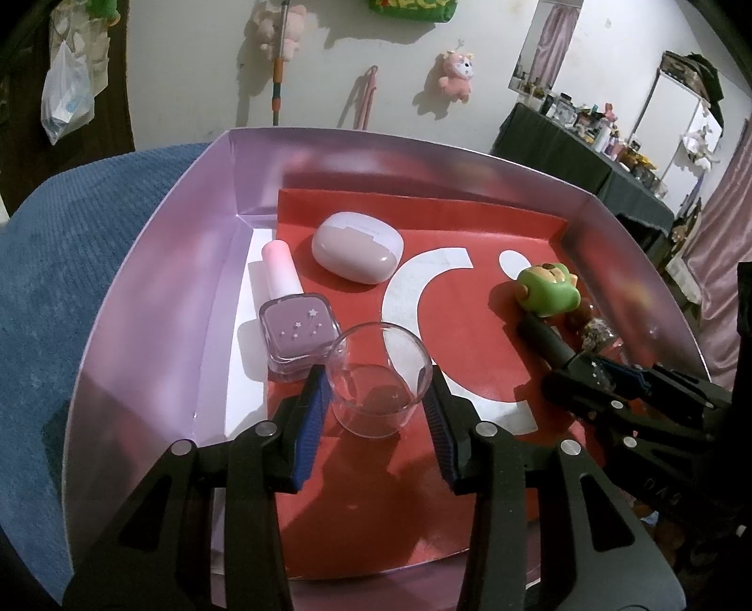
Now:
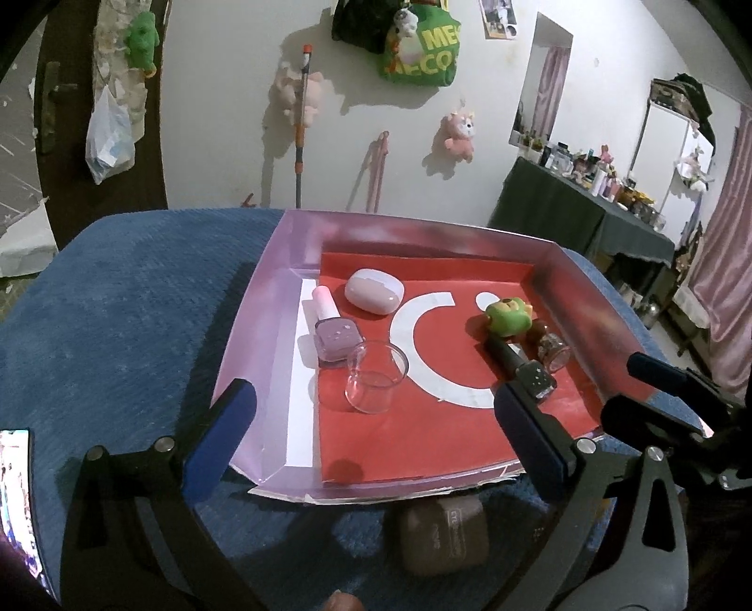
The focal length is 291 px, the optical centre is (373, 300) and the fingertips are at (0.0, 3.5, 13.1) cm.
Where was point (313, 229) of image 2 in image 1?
[269, 156]
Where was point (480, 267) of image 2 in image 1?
[504, 216]
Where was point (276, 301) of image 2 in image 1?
[213, 267]
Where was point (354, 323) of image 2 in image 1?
[325, 304]
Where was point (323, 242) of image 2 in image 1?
[284, 175]
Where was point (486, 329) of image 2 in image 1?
[516, 305]
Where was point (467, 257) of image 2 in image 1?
[486, 201]
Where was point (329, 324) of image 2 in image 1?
[284, 308]
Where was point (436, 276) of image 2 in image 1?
[446, 224]
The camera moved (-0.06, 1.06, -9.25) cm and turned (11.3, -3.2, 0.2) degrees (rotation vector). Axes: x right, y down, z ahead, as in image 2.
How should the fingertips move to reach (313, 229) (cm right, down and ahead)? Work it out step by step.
Match in image 1: (269, 156)
Lens distortion: too large to triangulate
Estimated depth ≈ 27.2 cm
Right of the camera ≈ -5.8 cm
Down from the camera ≈ -6.9 cm
From the fingertips = (right, down, depth) - fingertips = (-5.8, -6.9, 27.2) - (0.0, 3.5, 13.1) = (-5.8, -10.4, 14.1) cm
Would closing now pinch that exact spot? no
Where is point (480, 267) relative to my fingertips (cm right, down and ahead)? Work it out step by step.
Match in image 1: (504, 216)
Lens distortion: too large to triangulate
Estimated depth ≈ 31.2 cm
Right of the camera ≈ 12.2 cm
Down from the camera ≈ -3.8 cm
From the fingertips = (right, down, depth) - fingertips = (12.2, -3.8, 31.2) - (0.0, 3.5, 13.1) = (12.2, -7.3, 18.1) cm
Would closing now pinch that exact spot? no
